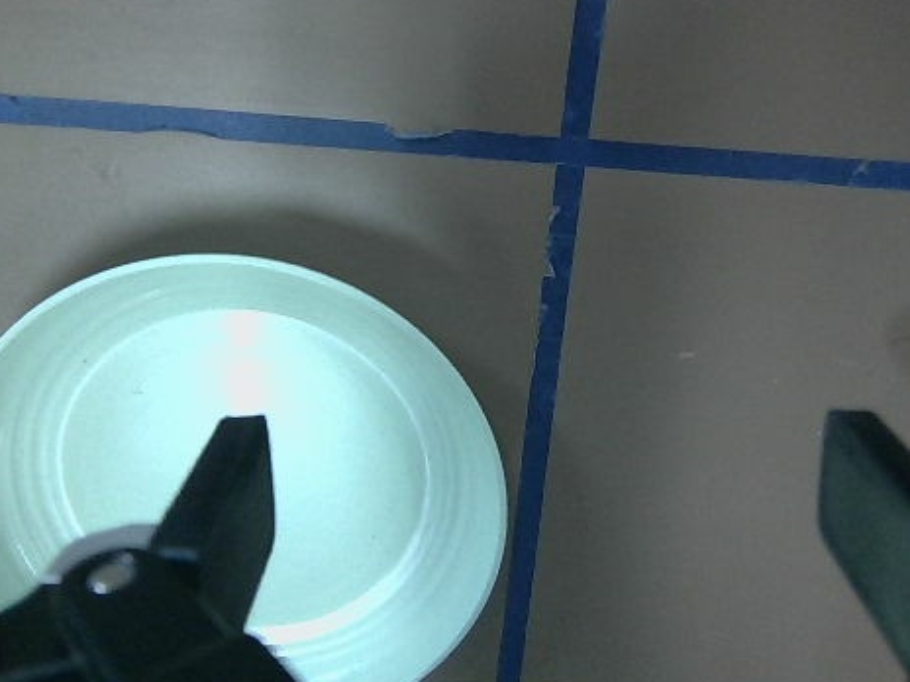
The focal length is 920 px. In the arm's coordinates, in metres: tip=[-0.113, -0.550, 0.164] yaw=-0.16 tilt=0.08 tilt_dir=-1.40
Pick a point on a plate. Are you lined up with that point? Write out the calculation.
Plate: at (91, 412)
Where the gripper would land: (508, 198)
Offset right in the image ≈ -0.152 m
Offset up in the image ≈ -0.074 m
Image right, in the arm's axes = (cos(yaw), sin(yaw)) = (cos(-0.16), sin(-0.16)) = (0.987, -0.159)
Image up, in the arm's axes = (-sin(yaw), cos(yaw)) = (0.159, 0.987)
Move = offset right * image right + offset up * image up = -0.152 * (0.987, -0.159) + (-0.074) * (0.159, 0.987) = (-0.162, -0.049) m
Goal = tip + move = (-0.113, -0.550) + (-0.162, -0.049) = (-0.275, -0.599) m
Distance to move = sqrt((-0.162)^2 + (-0.049)^2) = 0.169 m
Lined up (within 0.02 m)? 0.169 >= 0.02, so no
